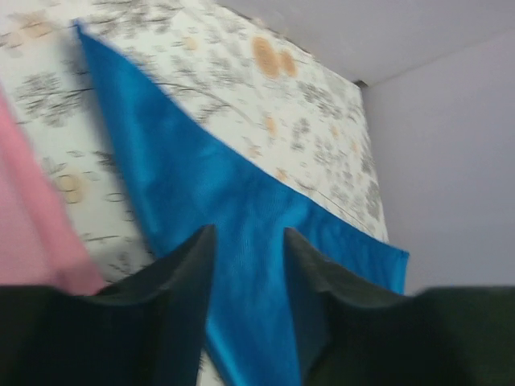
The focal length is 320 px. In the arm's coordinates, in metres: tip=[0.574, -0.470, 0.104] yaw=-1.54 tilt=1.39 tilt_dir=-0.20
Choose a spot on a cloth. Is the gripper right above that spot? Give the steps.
Cloth: pixel (188, 181)
Going straight down, the gripper lands at: (177, 248)
Error right in the picture ≈ -0.003 m
Error up in the picture ≈ 0.039 m
Picture right, in the arm's axes = (cos(yaw), sin(yaw)) = (cos(-1.54), sin(-1.54)) = (0.031, -1.000)
Picture up, in the arm's axes = (-sin(yaw), cos(yaw)) = (1.000, 0.031)
Move = error right × picture right + error up × picture up = -0.003 × (0.031, -1.000) + 0.039 × (1.000, 0.031) = (0.039, 0.004) m
New position = tip + move = (0.574, -0.470) + (0.039, 0.004) = (0.613, -0.466) m
Distance to move = √(0.039² + 0.004²) = 0.039 m
Lined up (within 0.02 m)? 0.039 ≥ 0.02, so no
